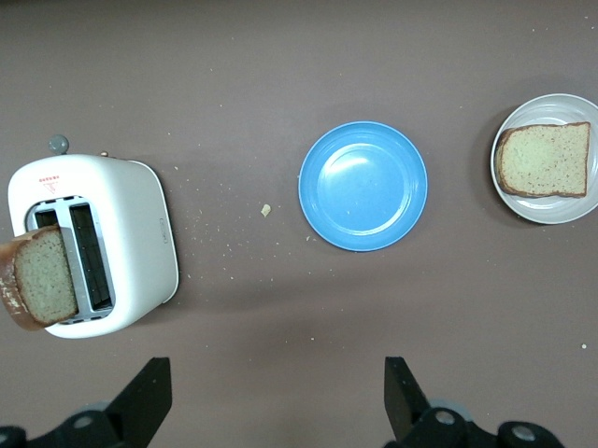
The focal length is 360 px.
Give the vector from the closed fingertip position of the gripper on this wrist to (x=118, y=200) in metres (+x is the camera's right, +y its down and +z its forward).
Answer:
(-0.211, -0.096, 0.269)

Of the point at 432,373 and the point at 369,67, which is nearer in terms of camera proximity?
the point at 369,67

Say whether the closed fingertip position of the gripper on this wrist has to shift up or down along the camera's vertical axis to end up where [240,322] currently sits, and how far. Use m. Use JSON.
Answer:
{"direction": "down", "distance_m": 0.094}

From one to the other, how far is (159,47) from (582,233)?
29.23 inches

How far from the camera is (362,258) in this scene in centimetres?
59.0

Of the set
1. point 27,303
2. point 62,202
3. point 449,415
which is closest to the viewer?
point 449,415

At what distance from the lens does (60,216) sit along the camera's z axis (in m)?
0.426

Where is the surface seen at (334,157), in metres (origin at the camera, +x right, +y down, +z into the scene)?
(0.051, -0.111, 0.565)

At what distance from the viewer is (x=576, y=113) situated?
56.4 centimetres

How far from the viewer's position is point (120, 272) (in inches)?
16.88

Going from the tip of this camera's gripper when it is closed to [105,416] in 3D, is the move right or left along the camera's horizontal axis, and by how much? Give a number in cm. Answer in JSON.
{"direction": "left", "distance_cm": 4.7}

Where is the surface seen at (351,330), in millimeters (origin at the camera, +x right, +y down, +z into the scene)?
(82, 171, 600)

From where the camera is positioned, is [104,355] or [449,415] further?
[104,355]

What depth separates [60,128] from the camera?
22.46 inches

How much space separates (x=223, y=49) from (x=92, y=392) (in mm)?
606

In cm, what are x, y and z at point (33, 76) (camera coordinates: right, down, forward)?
(-42.2, -23.9, 56.4)

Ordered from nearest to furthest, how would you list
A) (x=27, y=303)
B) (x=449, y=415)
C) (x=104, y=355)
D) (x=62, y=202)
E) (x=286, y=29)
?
(x=449, y=415)
(x=27, y=303)
(x=62, y=202)
(x=286, y=29)
(x=104, y=355)

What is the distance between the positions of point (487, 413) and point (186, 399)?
51.3 centimetres

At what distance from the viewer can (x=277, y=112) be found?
0.570m

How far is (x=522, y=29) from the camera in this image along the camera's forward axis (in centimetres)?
56.1

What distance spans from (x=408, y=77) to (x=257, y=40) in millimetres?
244

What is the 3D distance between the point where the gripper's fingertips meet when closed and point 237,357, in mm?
475

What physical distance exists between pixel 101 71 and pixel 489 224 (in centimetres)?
66.5

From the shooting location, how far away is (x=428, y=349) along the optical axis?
1.977ft

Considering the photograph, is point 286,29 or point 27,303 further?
point 286,29

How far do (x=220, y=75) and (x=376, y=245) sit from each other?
0.362m

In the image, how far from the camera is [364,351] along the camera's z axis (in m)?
0.603
